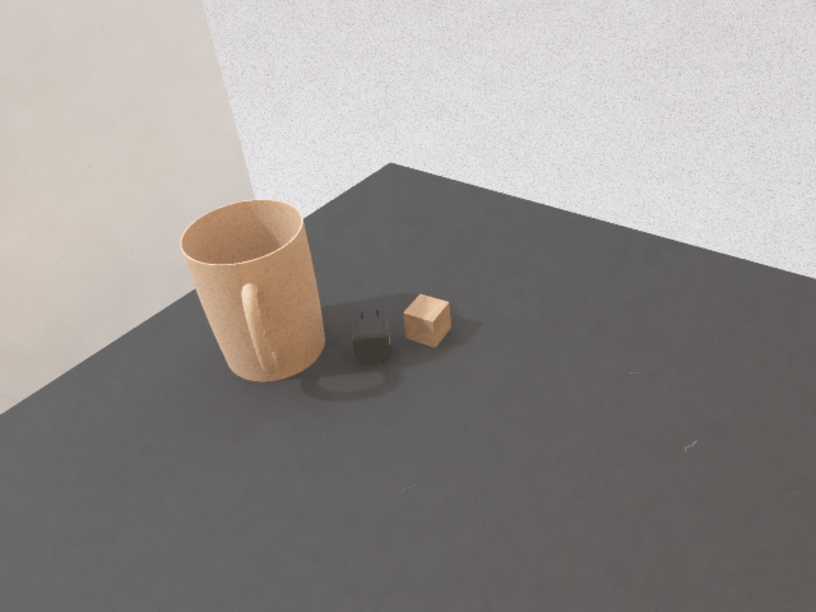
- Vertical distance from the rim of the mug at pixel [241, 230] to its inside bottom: 10.7 centimetres
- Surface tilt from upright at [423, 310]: 90°
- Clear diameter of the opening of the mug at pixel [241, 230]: 8.6 centimetres
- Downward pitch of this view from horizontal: 38°
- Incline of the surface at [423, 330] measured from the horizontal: 90°
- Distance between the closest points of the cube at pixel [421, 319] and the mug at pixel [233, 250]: 6.5 centimetres
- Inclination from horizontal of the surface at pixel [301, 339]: 87°
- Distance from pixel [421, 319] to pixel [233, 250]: 16.0 centimetres
